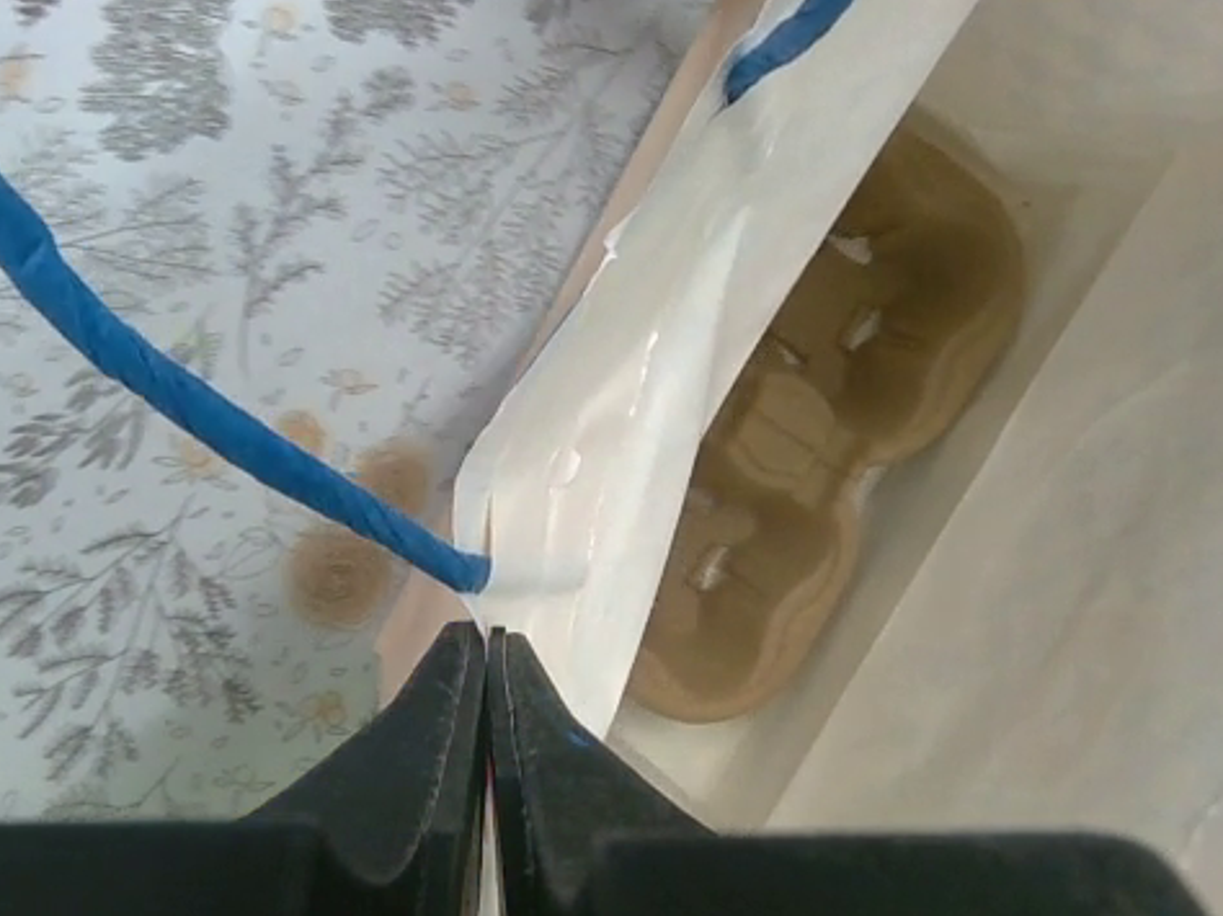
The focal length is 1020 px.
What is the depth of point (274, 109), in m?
0.377
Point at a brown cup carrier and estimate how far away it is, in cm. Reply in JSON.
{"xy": [896, 318], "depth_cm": 37.9}
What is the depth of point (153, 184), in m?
0.372
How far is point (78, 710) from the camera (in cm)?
38.3
